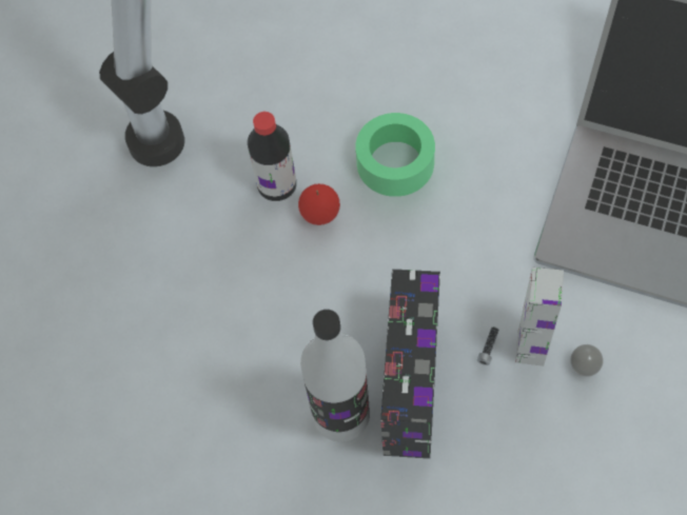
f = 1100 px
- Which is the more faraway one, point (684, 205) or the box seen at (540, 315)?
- Point (684, 205).
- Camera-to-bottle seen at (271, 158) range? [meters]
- 1.51 m.
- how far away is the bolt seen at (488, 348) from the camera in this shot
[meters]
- 1.47 m.
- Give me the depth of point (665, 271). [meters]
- 1.51 m.
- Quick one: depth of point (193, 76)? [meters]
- 1.72 m.
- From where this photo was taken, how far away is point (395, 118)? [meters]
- 1.61 m.
